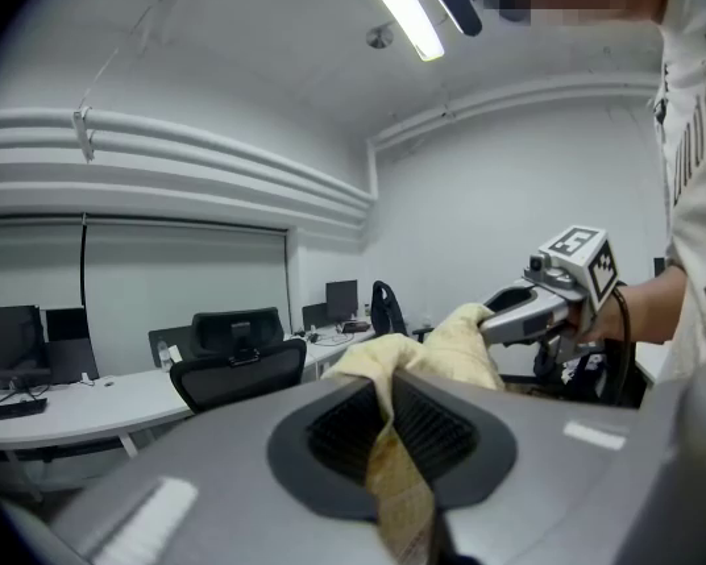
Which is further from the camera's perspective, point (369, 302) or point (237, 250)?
point (369, 302)

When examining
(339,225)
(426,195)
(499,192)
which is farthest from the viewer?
(339,225)

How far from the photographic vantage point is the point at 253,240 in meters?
1.764

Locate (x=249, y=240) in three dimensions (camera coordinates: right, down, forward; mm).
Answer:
(-959, -381, 1737)

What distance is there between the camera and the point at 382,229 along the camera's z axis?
2423mm

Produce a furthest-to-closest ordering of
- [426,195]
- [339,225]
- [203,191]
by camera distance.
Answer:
[339,225] > [426,195] > [203,191]

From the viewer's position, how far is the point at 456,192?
1805 mm

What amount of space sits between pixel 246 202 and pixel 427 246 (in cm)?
182.7

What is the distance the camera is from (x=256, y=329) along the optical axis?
66.0 centimetres

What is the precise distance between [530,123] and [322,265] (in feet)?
8.874

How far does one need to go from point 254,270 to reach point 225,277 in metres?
0.273

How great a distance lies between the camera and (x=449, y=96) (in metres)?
1.503

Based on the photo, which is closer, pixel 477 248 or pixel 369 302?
pixel 477 248

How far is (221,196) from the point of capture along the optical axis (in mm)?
1379

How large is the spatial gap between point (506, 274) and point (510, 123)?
1624 mm

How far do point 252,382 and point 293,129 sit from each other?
2191mm

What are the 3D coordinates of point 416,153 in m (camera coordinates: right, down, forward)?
(0.738, -1.566, 2.047)

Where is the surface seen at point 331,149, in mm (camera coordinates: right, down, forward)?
(-292, -1578, 2103)

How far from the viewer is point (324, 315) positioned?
2003 millimetres

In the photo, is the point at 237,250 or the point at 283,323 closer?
the point at 237,250

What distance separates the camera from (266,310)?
27.26 inches

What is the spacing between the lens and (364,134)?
2326 millimetres

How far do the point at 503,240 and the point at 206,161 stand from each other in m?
2.438
